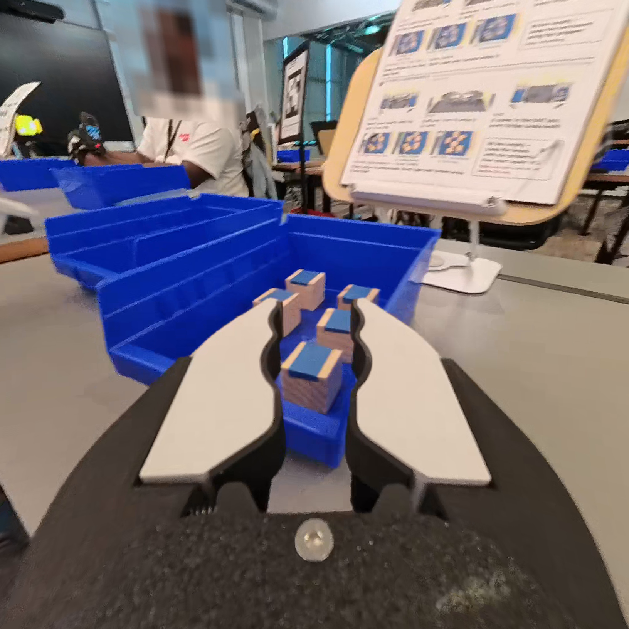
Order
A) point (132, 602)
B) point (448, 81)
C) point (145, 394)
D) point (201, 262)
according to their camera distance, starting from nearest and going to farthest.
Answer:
point (132, 602), point (145, 394), point (201, 262), point (448, 81)

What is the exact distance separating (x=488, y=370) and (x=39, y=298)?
0.591m

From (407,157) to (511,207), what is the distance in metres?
0.155

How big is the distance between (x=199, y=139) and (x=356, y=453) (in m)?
1.458

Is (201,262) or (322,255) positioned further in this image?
(322,255)

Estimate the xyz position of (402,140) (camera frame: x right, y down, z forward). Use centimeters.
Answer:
(12.6, -24.6, 44.8)

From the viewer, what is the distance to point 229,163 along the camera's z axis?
54.21 inches

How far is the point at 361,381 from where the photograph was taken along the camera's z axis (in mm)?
89

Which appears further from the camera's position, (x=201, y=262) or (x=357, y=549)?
(x=201, y=262)

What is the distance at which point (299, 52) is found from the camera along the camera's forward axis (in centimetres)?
118.2

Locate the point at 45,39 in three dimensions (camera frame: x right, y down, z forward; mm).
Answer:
(-2426, -2482, 2929)

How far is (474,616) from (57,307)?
53.8 centimetres

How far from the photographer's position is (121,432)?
0.070 m

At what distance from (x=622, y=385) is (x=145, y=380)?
1.366 ft

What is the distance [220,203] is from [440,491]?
0.659 meters

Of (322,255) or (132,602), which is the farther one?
(322,255)

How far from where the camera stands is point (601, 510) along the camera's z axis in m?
0.182

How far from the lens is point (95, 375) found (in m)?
0.300

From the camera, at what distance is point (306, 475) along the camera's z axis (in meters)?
0.206

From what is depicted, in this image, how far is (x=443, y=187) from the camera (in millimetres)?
409

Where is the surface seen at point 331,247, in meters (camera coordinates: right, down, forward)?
(0.024, -0.093, 0.435)

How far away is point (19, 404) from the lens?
26.9cm

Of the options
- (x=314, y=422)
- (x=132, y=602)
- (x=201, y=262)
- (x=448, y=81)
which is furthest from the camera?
(x=448, y=81)
